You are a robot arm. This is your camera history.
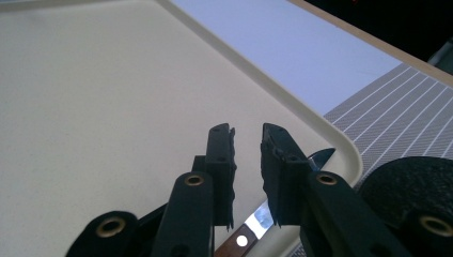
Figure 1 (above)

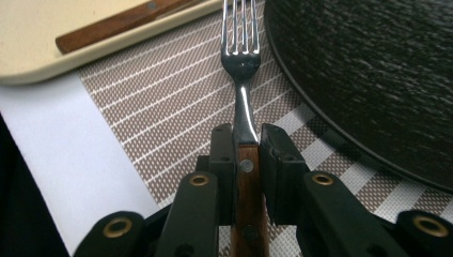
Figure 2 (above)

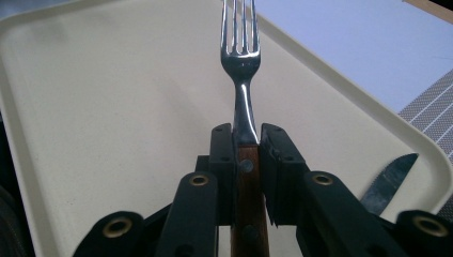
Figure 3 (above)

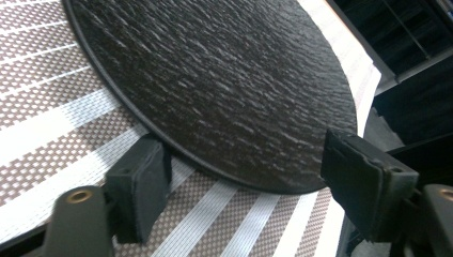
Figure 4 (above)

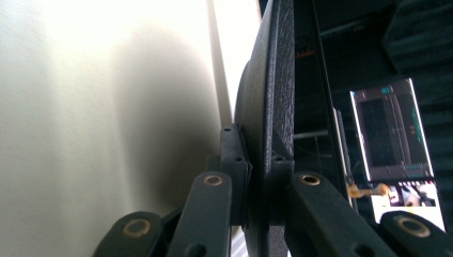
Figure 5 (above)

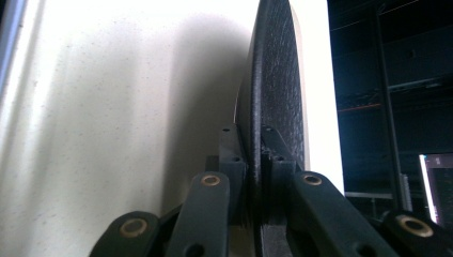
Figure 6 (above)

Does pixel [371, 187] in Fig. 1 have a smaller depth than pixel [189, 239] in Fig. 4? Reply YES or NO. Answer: NO
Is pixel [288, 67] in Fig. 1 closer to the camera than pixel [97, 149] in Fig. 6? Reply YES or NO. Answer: NO
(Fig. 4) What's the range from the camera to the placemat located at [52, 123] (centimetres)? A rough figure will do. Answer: 9 cm
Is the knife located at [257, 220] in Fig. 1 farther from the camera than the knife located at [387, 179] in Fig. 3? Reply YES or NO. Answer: NO
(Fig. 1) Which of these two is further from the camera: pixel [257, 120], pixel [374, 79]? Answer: Pixel [374, 79]
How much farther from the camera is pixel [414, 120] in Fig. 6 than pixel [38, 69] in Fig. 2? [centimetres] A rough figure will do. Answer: 134 cm
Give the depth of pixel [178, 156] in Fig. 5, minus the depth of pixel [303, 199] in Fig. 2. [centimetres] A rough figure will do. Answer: 13 cm
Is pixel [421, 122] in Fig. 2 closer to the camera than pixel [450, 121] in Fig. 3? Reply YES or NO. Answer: YES
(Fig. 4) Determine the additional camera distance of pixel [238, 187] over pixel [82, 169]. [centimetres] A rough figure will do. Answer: 4 cm
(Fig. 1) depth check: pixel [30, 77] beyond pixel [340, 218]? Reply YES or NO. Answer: YES
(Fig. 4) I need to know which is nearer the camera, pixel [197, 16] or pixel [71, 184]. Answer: Pixel [71, 184]
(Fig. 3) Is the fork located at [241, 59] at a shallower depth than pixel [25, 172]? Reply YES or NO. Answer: YES
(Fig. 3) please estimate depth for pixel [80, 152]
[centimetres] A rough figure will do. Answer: 18 cm
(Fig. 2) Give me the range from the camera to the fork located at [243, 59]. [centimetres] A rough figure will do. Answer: 12 cm
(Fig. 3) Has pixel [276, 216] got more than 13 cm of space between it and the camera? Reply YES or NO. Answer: NO
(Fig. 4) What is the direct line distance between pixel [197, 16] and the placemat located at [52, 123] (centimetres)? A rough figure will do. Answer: 11 cm
